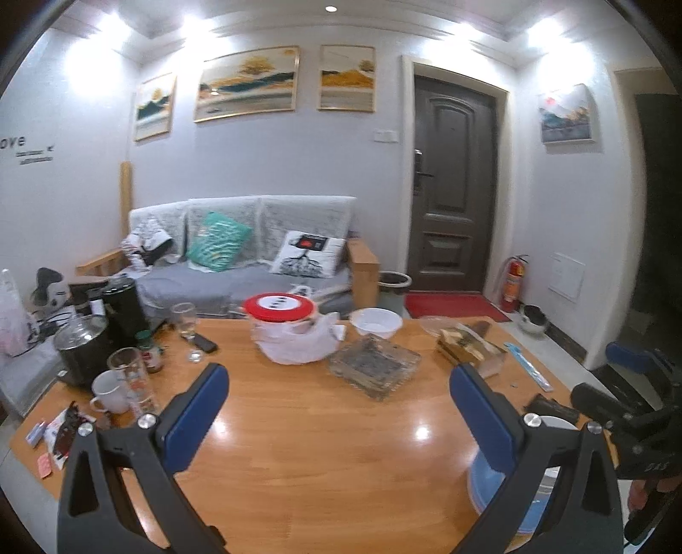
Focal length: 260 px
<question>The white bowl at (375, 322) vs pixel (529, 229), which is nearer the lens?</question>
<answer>The white bowl at (375, 322) is closest.</answer>
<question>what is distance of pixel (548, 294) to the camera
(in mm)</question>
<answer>1563mm or so.</answer>
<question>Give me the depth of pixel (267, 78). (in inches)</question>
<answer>About 55.8in.</answer>
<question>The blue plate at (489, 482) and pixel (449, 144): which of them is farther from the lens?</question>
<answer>Pixel (449, 144) is deeper.</answer>
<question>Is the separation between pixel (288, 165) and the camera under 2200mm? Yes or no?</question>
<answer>Yes</answer>
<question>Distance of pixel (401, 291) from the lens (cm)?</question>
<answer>It's about 161.8cm away.</answer>
